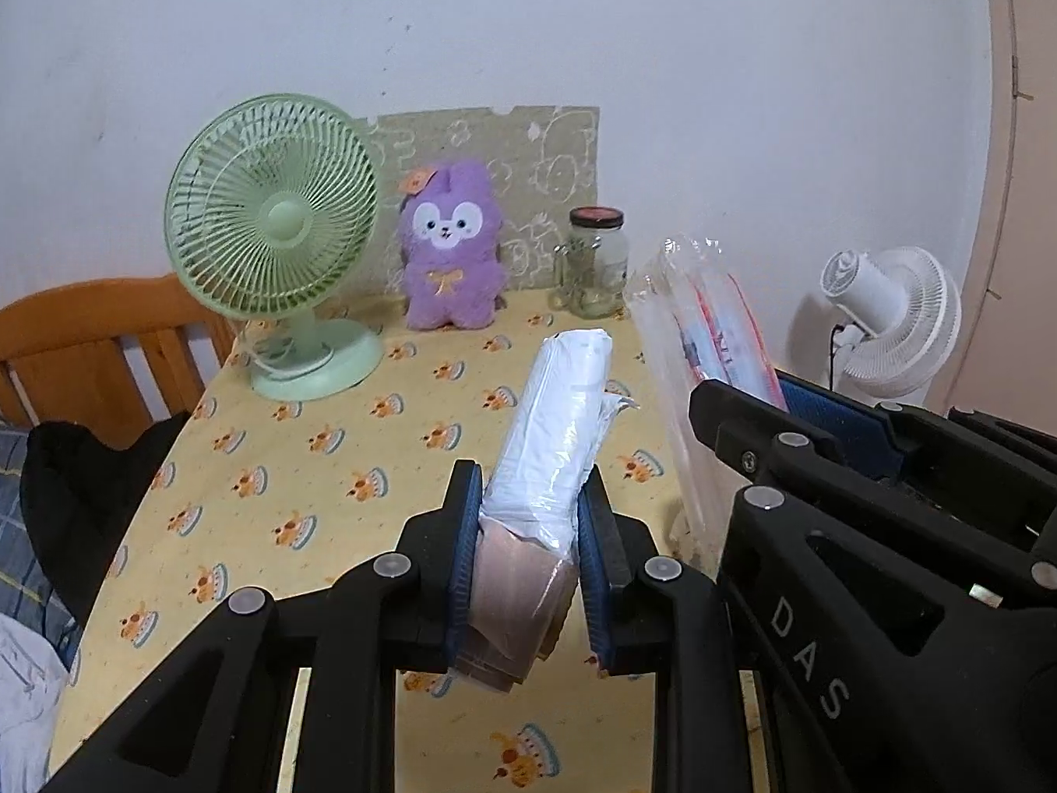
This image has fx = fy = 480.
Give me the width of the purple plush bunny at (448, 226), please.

0.125 metres

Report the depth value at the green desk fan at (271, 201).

0.358 metres

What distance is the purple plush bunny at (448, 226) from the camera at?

0.595 metres

